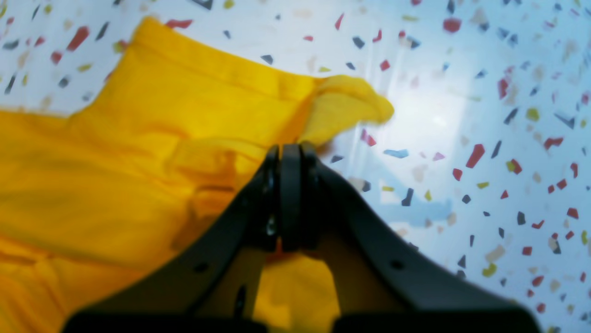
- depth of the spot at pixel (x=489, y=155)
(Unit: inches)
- The spot at pixel (x=489, y=155) sits about 7.9 in away.
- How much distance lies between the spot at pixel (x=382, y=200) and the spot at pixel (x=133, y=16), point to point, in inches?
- Roughly 9.1 in.
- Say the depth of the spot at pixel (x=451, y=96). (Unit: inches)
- Roughly 7.9 in from the viewpoint.
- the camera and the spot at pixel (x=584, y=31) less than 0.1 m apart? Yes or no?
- no
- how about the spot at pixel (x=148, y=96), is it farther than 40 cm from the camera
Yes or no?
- no
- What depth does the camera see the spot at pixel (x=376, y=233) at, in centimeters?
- I'd say 6.6 cm.
